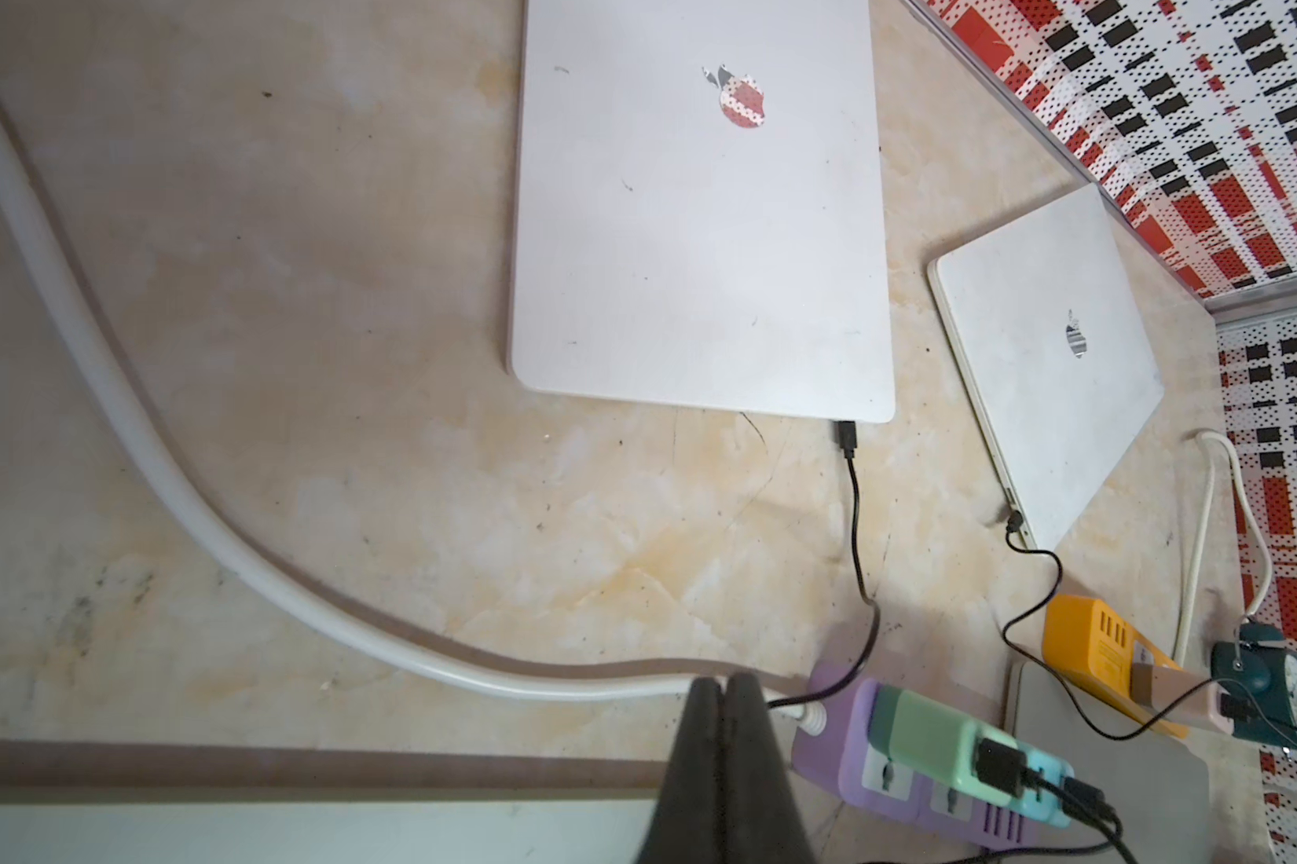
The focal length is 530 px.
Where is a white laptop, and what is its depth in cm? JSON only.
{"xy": [1029, 289], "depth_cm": 41.4}
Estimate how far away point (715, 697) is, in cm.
8.6
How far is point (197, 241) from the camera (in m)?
0.164
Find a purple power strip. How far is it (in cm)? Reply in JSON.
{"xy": [830, 754], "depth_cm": 23.5}
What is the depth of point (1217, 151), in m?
0.555
